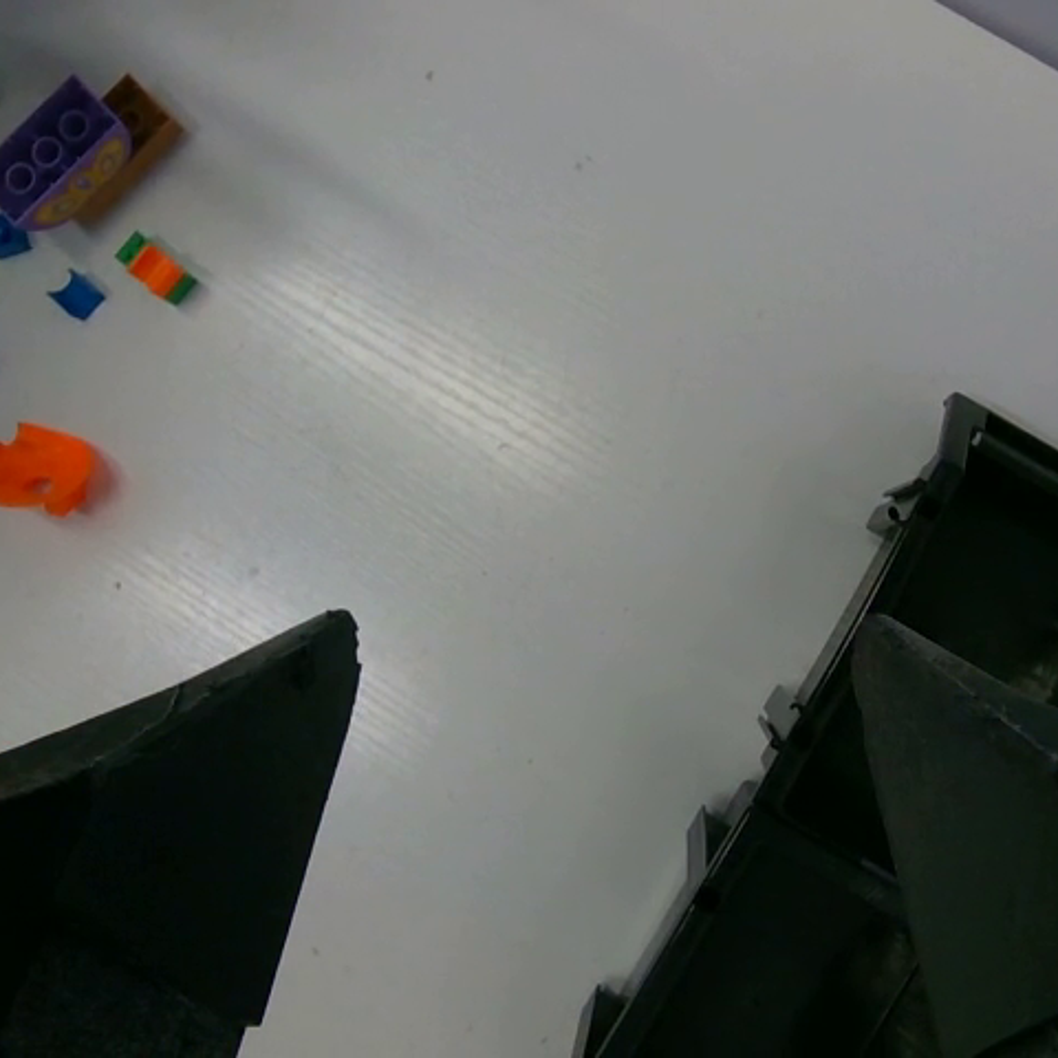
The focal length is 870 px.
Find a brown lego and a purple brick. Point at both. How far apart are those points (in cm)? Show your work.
Brown lego: pixel (153, 131), depth ≈ 38.4 cm
Purple brick: pixel (69, 148), depth ≈ 36.9 cm
Difference across the image ≈ 3.1 cm
Depth difference = 38.4 - 36.9 = 1.5 cm
Distance = √(difference across the image² + depth difference²) = √(3.1² + 1.5²) = 3.4 cm
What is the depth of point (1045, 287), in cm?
37.3
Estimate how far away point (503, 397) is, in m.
0.382
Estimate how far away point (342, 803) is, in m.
0.378
